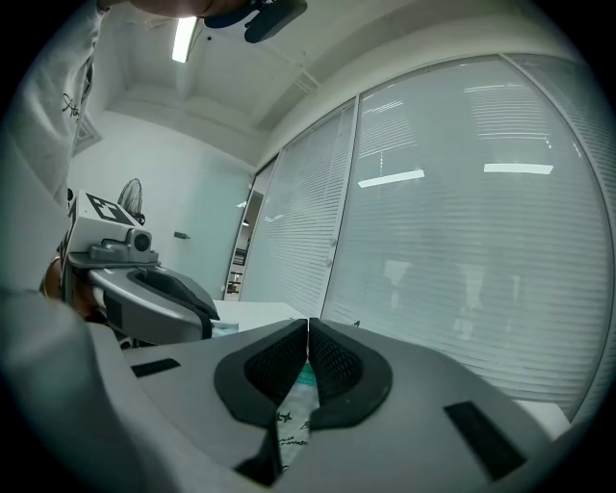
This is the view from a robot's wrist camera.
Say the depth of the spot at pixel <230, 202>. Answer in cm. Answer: around 202.8 centimeters
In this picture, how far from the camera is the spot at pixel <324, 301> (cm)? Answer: around 61.8 centimeters
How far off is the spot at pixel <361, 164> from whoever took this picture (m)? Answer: around 0.646 meters
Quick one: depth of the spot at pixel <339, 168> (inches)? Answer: around 29.7 inches
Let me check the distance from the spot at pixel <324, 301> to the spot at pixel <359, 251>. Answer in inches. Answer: around 10.4 inches
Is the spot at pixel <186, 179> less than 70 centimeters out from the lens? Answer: no
